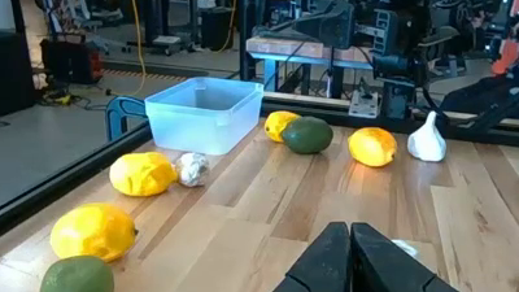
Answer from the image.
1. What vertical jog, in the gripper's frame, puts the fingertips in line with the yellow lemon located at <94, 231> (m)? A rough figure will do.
Down 0.10 m.
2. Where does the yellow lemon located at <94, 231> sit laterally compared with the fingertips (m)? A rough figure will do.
Left 0.19 m.
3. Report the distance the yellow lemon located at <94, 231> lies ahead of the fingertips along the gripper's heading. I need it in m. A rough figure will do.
0.20 m.
